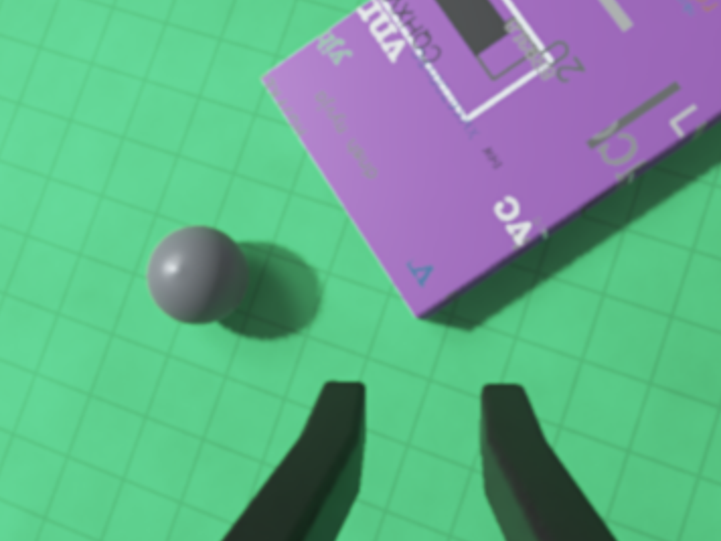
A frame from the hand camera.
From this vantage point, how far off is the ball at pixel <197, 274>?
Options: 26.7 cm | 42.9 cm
42.9 cm

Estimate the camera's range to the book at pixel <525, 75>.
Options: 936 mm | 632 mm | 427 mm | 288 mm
427 mm

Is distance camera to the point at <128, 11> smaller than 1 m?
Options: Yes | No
Yes

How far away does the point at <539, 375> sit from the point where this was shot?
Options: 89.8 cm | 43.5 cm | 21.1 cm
43.5 cm

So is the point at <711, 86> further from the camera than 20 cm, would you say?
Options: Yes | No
Yes

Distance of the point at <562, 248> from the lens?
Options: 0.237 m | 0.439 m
0.439 m

